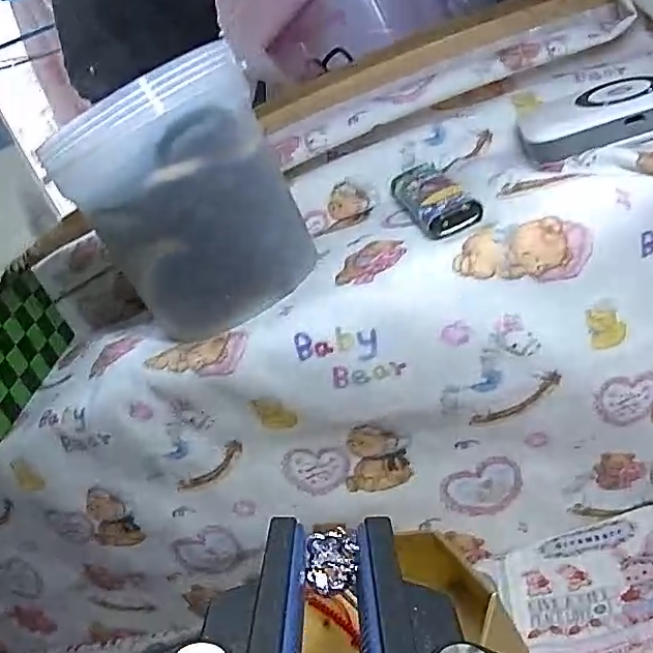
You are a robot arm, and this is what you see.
To be horizontally centred in the wrist-camera photo, does the translucent plastic tub near (171, 167) need to move right or left? right
If the gripper fingers can only open to 10 centimetres, is the translucent plastic tub near (171, 167) too wide to fit between them? Write 1 for yes and 0 for no. 0
